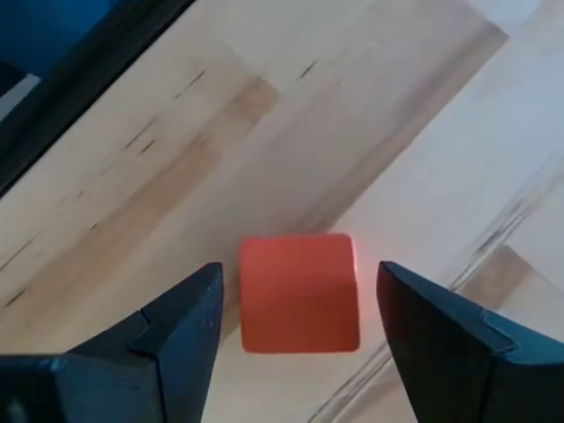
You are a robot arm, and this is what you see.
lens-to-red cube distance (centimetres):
9.9
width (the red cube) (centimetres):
3.1
